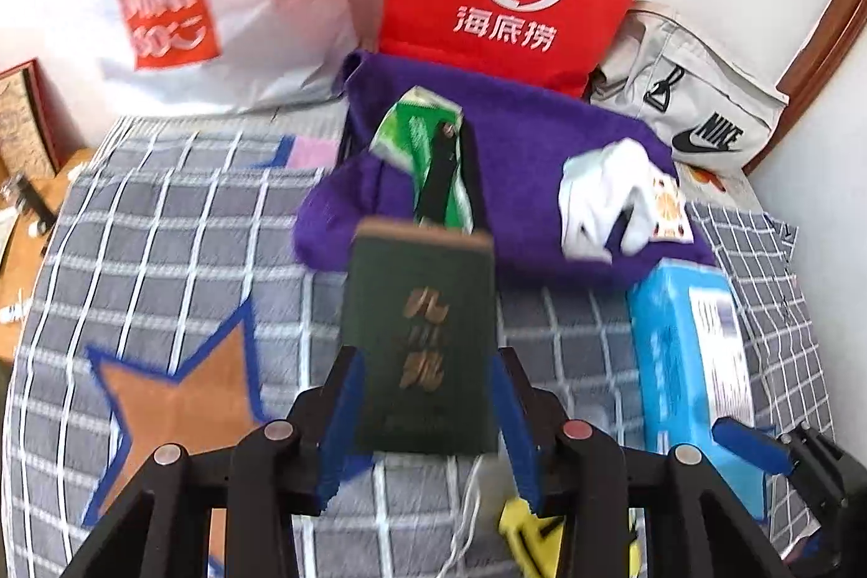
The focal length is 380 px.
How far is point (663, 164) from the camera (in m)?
0.35
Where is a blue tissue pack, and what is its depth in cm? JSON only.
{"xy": [683, 312], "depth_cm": 22.5}
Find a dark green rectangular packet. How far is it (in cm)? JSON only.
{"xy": [421, 287], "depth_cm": 18.9}
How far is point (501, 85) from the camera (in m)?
0.35
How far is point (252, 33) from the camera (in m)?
0.21
